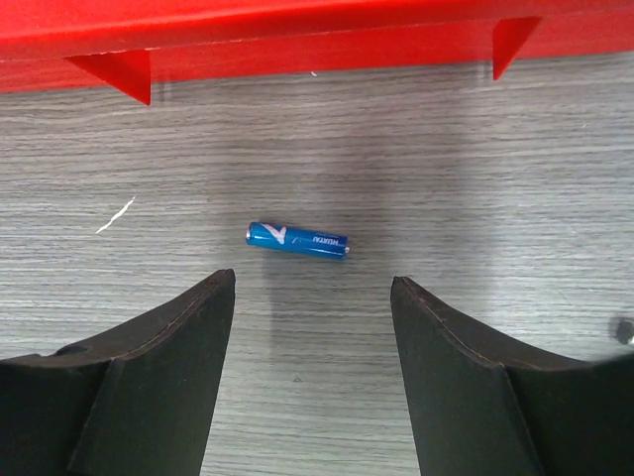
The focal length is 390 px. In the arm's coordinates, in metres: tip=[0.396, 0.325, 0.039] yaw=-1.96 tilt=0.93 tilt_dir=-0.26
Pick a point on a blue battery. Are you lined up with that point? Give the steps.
Blue battery: at (273, 237)
Spot straight below the gripper: (319, 281)
Offset right in the image ≈ -0.017 m
Offset up in the image ≈ 0.019 m
Image right, in the arm's axes = (cos(yaw), sin(yaw)) = (cos(-1.96), sin(-1.96)) = (-0.379, -0.925)
Image up, in the arm's axes = (-sin(yaw), cos(yaw)) = (0.925, -0.379)
Move = offset right · image right + offset up · image up = -0.017 · (-0.379, -0.925) + 0.019 · (0.925, -0.379) = (0.024, 0.009) m
Target = tip + move = (0.396, 0.325) + (0.024, 0.009) = (0.420, 0.334) m
Length of the move = √(0.024² + 0.009²) = 0.026 m
Lined up (within 0.02 m)? 0.026 ≥ 0.02, so no
